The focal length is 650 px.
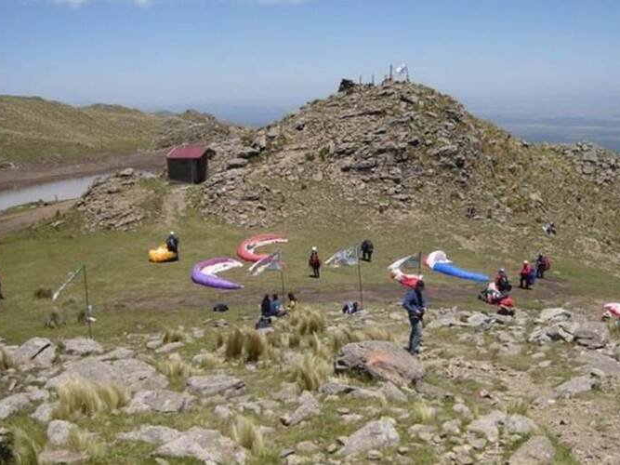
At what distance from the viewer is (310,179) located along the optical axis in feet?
172

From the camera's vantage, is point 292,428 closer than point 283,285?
Yes

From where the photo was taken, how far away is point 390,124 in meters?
54.6

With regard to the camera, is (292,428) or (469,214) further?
(469,214)

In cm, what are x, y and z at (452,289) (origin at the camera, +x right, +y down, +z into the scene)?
(732, 294, 3349)

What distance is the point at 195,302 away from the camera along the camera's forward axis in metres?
30.2

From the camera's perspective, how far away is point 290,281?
3408 centimetres

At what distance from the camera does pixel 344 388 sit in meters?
15.0

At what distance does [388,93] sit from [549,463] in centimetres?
4982

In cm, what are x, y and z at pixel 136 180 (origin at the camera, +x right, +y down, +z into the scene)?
(-1440, -428, 5435)

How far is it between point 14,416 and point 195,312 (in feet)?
46.2

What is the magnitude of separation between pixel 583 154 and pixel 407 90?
21839 mm

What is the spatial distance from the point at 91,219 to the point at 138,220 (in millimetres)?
4134

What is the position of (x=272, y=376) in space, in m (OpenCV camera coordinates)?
(-1.01, 3.89, 17.70)

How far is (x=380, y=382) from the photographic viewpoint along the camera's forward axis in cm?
1577

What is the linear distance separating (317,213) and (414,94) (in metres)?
17.6

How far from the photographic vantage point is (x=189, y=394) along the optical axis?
15.9 metres

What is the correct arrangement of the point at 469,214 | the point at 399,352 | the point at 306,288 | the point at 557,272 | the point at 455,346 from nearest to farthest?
the point at 399,352, the point at 455,346, the point at 306,288, the point at 557,272, the point at 469,214

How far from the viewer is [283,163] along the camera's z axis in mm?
54570

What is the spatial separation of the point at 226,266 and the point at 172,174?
68.5 ft

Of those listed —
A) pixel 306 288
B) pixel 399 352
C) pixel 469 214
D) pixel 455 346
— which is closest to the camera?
pixel 399 352

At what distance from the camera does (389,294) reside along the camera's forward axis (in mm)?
31883

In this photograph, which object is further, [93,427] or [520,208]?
[520,208]
